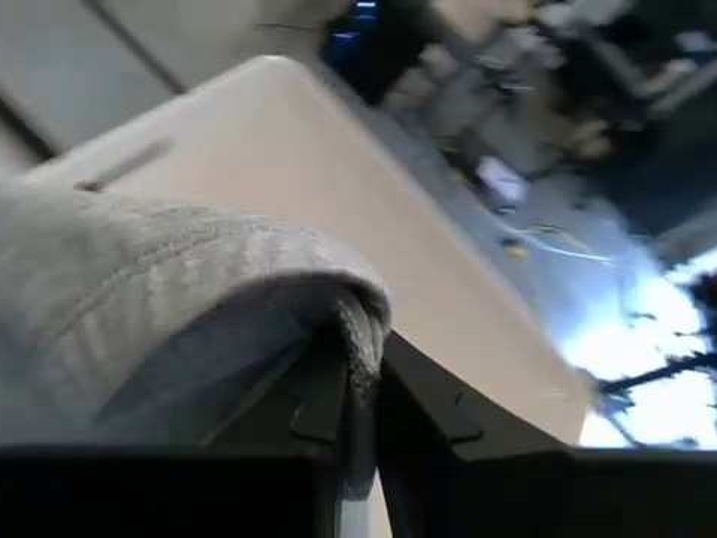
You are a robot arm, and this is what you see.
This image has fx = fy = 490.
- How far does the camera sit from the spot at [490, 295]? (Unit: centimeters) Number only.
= 40.7
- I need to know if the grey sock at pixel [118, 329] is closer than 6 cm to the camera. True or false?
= False
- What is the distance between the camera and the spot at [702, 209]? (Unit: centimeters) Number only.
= 404.1
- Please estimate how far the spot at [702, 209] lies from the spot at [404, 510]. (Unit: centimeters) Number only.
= 480.2
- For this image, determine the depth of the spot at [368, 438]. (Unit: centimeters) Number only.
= 9.4
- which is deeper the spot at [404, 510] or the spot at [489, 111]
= spot at [489, 111]
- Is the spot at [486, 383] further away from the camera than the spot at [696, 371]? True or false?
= False
